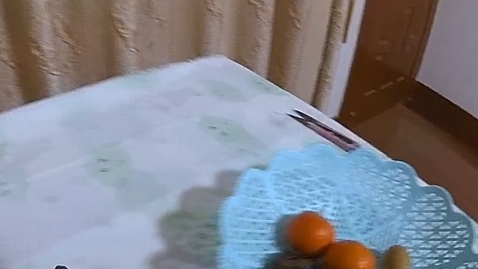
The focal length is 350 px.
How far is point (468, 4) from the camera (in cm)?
146.3
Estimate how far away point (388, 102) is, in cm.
189.1
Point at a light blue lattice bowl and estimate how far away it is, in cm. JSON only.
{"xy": [375, 202], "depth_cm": 28.2}
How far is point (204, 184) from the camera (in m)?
0.327
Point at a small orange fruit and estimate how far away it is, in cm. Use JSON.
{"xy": [308, 233], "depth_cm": 24.4}
